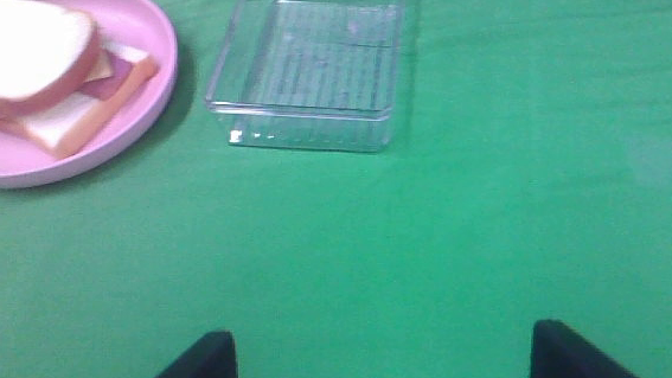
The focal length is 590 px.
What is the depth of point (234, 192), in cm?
42.4
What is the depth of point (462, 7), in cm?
53.4
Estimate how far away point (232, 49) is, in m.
0.49
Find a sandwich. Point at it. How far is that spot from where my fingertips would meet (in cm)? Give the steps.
Where the fingertips would meet: at (378, 368), depth: about 12.0 cm
Sandwich: at (50, 74), depth: about 42.2 cm
Ahead = object depth - fingertip depth = 42.2 - 12.0 = 30.2 cm
Right of the fingertips: about -23.1 cm
Down from the fingertips: about -13.0 cm
Distance = sqrt(ahead^2 + right^2 + down^2) = sqrt(30.2^2 + (-23.1)^2 + (-13.0)^2) = 40.2 cm
